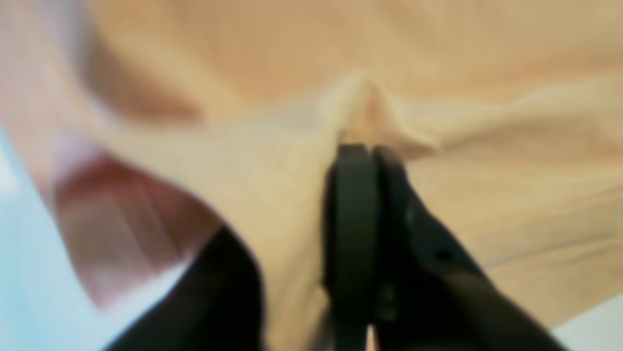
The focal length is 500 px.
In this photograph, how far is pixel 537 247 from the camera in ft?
0.538

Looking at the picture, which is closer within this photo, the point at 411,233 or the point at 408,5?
the point at 411,233

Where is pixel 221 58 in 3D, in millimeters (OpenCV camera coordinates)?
(-28, -37, 162)

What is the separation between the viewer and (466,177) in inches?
6.36

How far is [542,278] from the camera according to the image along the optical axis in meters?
0.168

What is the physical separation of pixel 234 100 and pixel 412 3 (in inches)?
2.88

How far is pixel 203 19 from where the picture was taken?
0.161m

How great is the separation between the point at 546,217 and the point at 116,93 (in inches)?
5.61

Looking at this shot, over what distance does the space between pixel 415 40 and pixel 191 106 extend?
7.8 cm

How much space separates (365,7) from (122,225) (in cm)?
10.7

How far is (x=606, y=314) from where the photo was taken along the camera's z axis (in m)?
0.184

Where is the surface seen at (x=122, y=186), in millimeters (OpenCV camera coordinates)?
(-54, 3, 145)

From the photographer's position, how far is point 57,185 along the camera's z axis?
142mm

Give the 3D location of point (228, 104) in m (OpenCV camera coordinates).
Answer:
(-0.026, -0.022, 0.158)

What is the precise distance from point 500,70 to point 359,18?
53 millimetres

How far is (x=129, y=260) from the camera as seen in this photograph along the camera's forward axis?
142mm

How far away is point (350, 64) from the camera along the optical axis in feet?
0.544

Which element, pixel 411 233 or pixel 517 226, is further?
pixel 517 226

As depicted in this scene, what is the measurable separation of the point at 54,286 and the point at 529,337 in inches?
4.96

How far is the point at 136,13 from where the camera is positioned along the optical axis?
6.00 inches
